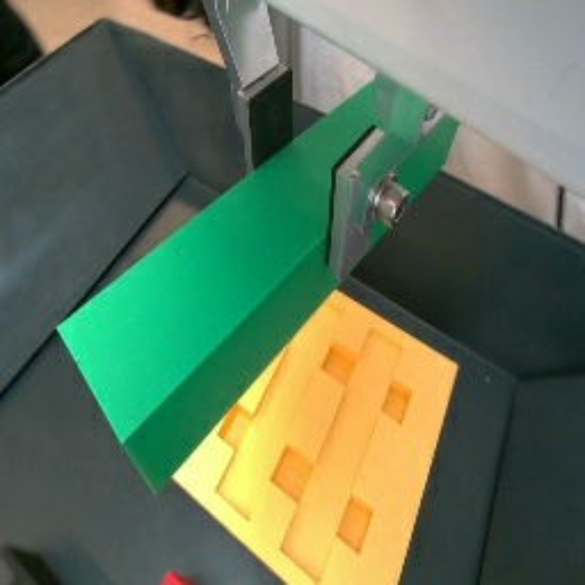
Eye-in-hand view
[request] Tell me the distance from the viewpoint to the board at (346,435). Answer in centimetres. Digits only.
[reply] 36.8
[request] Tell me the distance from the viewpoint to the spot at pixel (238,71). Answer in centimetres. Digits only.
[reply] 13.7
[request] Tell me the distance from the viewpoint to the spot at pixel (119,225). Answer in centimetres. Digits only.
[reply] 52.4
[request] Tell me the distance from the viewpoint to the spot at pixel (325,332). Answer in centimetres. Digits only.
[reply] 41.9
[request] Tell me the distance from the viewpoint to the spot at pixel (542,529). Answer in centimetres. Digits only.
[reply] 32.9
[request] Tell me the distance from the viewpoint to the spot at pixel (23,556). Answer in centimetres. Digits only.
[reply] 33.5
